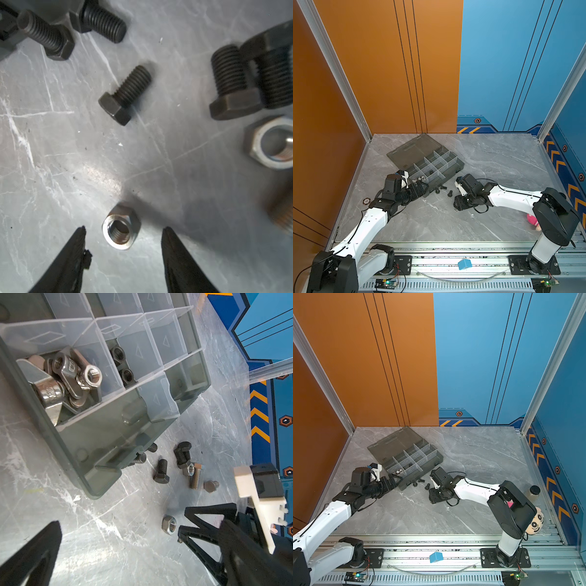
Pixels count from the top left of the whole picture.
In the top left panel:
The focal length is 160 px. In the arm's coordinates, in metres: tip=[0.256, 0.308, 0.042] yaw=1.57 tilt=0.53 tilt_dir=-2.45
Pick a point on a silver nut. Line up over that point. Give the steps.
Silver nut: pixel (121, 231)
Going straight down, the gripper lands at: (130, 221)
Offset right in the picture ≈ -0.008 m
Offset up in the picture ≈ -0.011 m
Picture right, in the arm's axes = (cos(yaw), sin(yaw)) = (cos(1.57), sin(1.57)) = (0.001, 1.000)
Picture up, in the arm's axes = (-sin(yaw), cos(yaw)) = (-1.000, 0.001)
Move = offset right × picture right + offset up × picture up = -0.008 × (0.001, 1.000) + (-0.011) × (-1.000, 0.001) = (0.011, -0.008) m
Target = tip + move = (0.256, 0.308) + (0.011, -0.008) = (0.267, 0.300) m
Length of the move = √(0.011² + (-0.008)²) = 0.014 m
Lined up before moving (within 0.02 m)? 0.014 < 0.02, so yes
